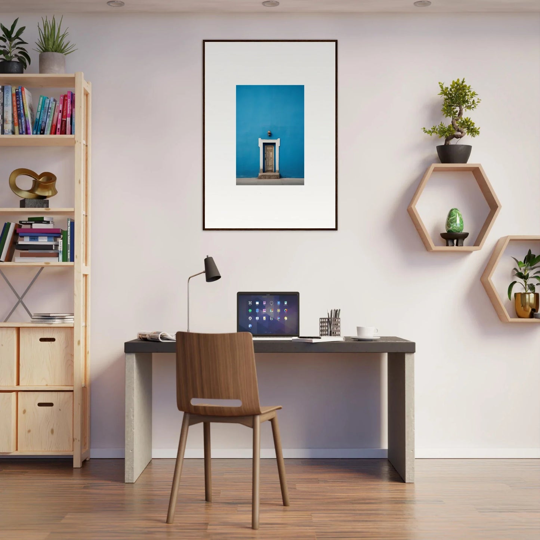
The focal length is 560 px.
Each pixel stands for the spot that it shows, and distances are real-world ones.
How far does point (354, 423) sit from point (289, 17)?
269 cm

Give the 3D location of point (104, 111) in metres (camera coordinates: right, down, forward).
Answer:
(-1.09, -1.05, 3.72)

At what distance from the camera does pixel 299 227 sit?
12.2 ft

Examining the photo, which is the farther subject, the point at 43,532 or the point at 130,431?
the point at 130,431

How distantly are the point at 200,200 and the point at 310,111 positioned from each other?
0.93 metres

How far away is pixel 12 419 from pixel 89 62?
232 centimetres

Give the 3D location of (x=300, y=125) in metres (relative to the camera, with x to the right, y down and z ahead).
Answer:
(0.20, -0.95, 3.72)

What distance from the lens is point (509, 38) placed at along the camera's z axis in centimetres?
373

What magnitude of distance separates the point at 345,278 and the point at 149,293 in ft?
4.21

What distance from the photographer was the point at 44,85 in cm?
361

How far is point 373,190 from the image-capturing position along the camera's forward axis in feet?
12.2

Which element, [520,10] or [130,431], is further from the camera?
[520,10]

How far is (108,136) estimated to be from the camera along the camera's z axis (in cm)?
372

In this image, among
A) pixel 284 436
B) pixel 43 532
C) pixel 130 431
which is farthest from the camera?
pixel 284 436

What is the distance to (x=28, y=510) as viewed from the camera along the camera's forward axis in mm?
2664

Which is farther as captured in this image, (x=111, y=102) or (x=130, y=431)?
(x=111, y=102)

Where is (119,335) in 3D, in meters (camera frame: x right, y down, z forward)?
(-0.98, 0.43, 3.68)

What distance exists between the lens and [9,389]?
3398 millimetres

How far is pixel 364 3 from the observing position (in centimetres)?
358

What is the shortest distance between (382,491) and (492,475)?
77cm

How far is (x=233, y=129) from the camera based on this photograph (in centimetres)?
371

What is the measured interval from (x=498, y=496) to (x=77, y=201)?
287 centimetres

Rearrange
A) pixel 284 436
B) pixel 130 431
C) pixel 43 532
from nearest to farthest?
pixel 43 532 → pixel 130 431 → pixel 284 436
